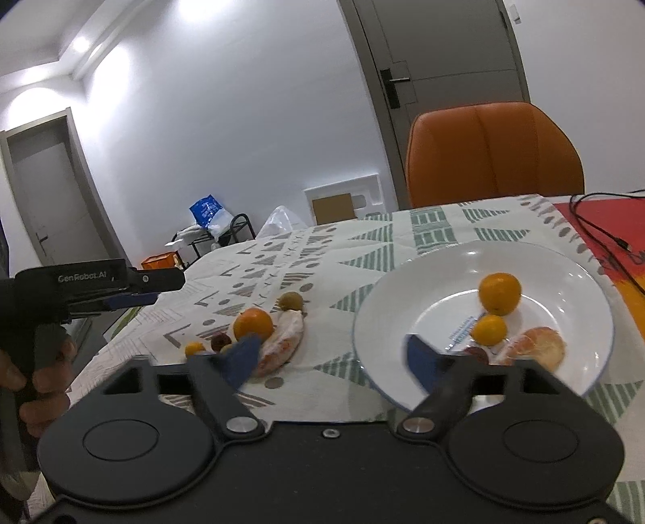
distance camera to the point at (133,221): 229 centimetres
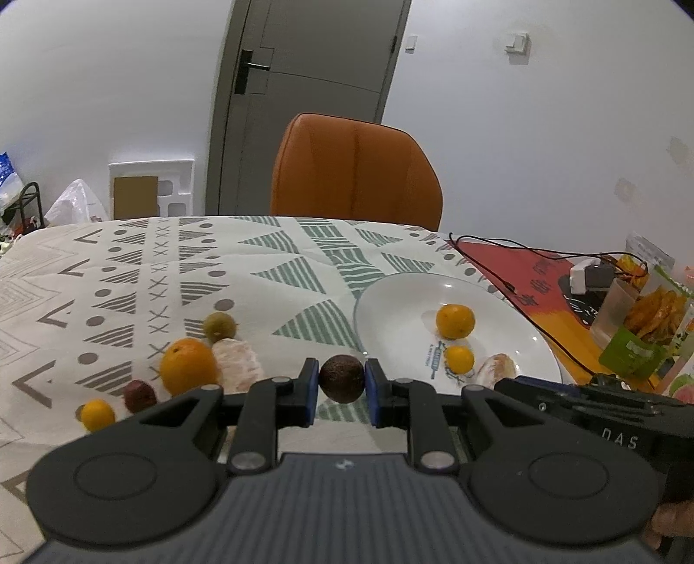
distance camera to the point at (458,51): 102 centimetres
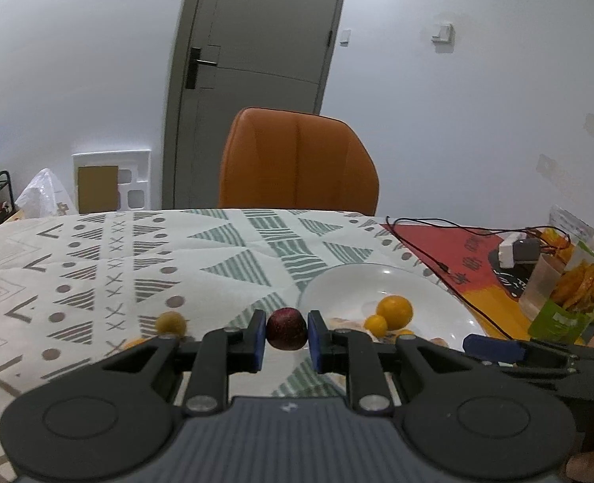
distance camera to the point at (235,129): 65 centimetres
